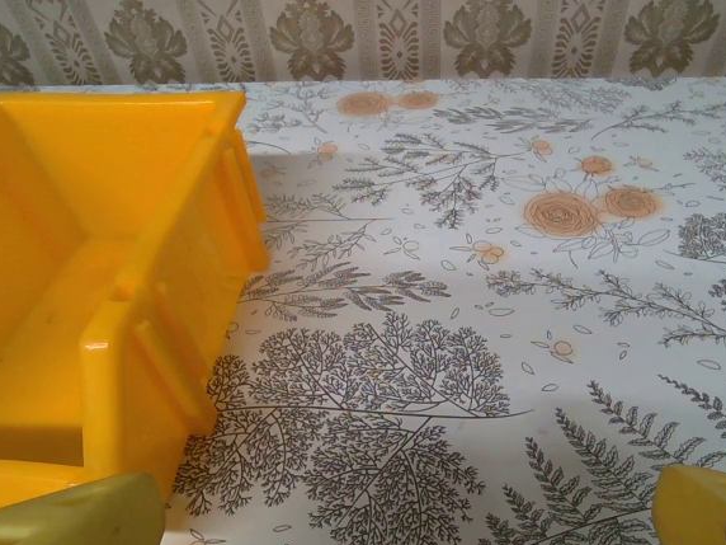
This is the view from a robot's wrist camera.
- To get the tool pointing straight at the orange-yellow bin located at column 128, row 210, which way do I go and by how much? Give it in cm. Answer in JSON. Positive means right and up.
- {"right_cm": -14.0, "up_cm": 0.9}
- What is the forward (approach-axis) distance from the jaw tips to the orange-yellow bin? Give it in cm. Answer in JSON.
- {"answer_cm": 18.1}
